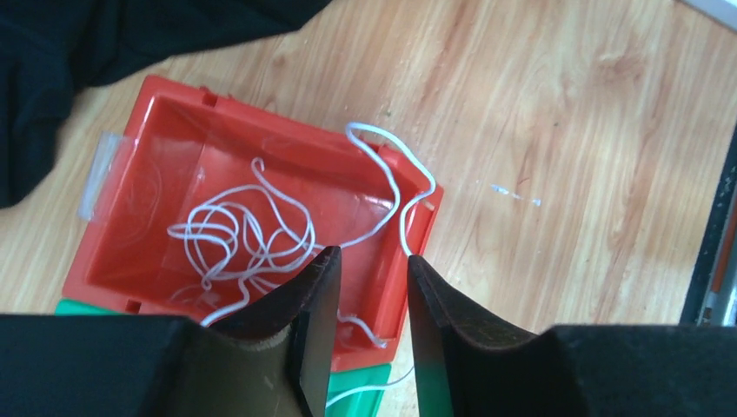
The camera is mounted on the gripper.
1. The distance from the gripper fingertips to the black garment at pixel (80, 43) is what? No need to be exact. Tell me briefly.
Looks like 227 millimetres.
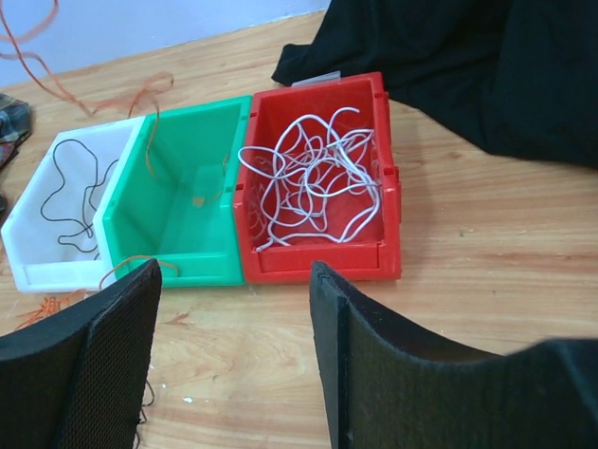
2. The distance from the gripper fingertips to the white plastic bin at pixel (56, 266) is what? No need to be exact. Tell me briefly.
Looks like 300 millimetres.
